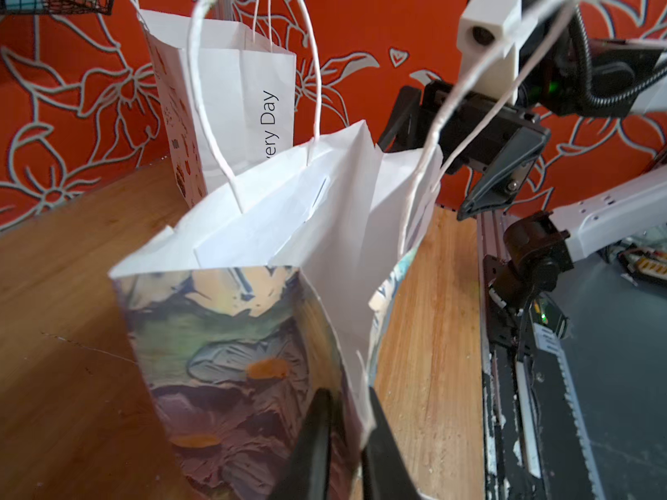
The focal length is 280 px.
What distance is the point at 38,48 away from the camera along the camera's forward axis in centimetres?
41.8

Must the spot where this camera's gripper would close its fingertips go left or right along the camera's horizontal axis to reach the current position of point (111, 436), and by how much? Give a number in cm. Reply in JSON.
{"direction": "left", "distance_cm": 21.6}

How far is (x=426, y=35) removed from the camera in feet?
1.860

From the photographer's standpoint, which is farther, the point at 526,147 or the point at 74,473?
the point at 74,473

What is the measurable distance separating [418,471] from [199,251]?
0.312m

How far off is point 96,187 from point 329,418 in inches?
26.25

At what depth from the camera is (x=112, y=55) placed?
0.508m

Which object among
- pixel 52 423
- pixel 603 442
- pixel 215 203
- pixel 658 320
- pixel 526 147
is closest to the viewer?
pixel 215 203

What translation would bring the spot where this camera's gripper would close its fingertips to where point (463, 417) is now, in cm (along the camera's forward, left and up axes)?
(24.4, -15.5, -14.3)

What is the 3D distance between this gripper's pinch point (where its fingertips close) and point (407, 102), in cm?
22.9

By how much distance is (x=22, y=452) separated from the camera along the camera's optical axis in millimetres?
266

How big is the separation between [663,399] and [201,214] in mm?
639

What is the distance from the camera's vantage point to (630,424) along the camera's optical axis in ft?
1.185

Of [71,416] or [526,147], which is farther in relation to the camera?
[71,416]

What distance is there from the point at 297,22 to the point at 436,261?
601 millimetres

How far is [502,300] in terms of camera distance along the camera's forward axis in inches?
18.38

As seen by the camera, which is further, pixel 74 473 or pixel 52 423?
pixel 52 423

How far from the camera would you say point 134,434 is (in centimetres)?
28.6

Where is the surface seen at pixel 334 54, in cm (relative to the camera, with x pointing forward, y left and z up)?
(65.5, -0.4, 43.6)

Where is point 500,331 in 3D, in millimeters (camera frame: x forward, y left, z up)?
(434, -263, -118)

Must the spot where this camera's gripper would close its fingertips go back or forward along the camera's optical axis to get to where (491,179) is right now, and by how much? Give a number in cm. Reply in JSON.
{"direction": "forward", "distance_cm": 12.1}

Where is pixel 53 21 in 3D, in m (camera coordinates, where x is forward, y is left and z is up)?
(0.423, 0.416, 0.320)

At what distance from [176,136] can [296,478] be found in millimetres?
523

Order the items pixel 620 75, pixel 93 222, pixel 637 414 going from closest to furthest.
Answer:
pixel 620 75, pixel 637 414, pixel 93 222

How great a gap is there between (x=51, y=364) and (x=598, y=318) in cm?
80.2

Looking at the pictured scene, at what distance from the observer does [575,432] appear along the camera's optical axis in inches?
13.58

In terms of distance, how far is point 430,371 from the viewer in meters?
0.375
